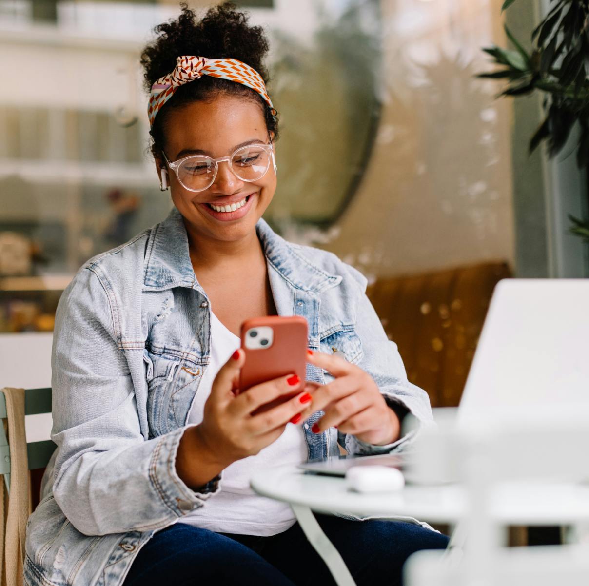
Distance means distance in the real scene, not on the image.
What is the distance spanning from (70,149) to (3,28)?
0.65 m

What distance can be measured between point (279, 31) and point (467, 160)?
1.13 m

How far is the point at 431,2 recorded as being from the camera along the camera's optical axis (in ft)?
11.7

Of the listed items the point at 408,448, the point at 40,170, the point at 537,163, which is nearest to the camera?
the point at 408,448

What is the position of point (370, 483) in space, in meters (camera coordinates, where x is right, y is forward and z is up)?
(0.09, 0.85, -0.22)

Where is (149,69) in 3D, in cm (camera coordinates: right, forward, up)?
(-29, 148, 44)

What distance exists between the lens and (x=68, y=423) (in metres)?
1.15

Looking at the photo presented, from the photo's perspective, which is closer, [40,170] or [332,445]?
[332,445]

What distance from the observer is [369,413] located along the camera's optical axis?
1.08m

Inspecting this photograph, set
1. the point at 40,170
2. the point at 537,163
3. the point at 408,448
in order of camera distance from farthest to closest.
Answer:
the point at 40,170 → the point at 537,163 → the point at 408,448

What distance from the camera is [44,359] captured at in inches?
119

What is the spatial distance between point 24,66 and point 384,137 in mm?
1767

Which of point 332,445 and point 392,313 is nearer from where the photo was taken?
point 332,445

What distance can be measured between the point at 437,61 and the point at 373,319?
241 centimetres

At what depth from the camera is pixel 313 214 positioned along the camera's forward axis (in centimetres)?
363

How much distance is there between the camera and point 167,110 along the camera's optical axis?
1.34 m

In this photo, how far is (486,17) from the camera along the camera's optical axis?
132 inches

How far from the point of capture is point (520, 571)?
56 cm

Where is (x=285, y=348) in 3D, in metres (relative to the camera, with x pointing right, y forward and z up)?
(-0.01, 0.92, -0.07)

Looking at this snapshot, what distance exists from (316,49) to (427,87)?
59cm

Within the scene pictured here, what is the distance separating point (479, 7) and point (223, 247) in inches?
98.1

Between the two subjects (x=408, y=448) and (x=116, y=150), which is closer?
(x=408, y=448)

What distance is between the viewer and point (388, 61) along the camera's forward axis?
3.61m
